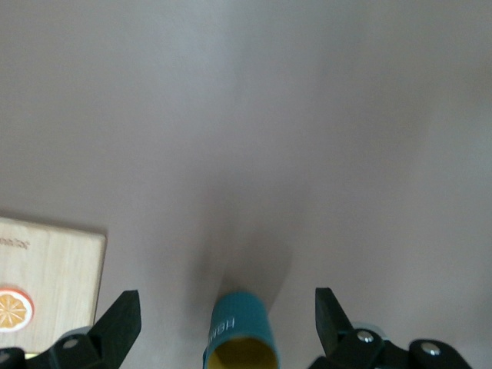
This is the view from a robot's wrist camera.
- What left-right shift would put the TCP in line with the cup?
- Right by 1.4 cm.
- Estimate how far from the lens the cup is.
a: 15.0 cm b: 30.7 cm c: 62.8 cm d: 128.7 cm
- b
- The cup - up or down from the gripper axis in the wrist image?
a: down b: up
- a
